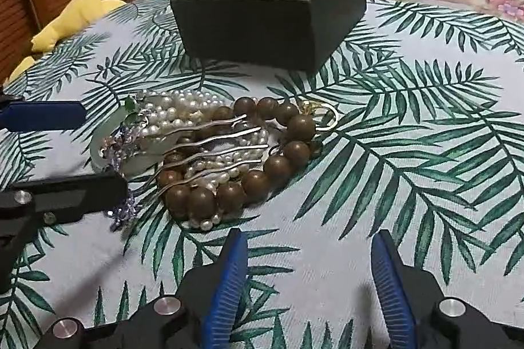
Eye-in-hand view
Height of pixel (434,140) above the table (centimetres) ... 0
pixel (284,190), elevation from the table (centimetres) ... 0
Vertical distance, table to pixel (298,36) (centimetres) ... 3
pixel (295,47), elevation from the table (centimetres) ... 2
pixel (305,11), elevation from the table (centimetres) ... 5
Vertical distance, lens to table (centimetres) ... 13
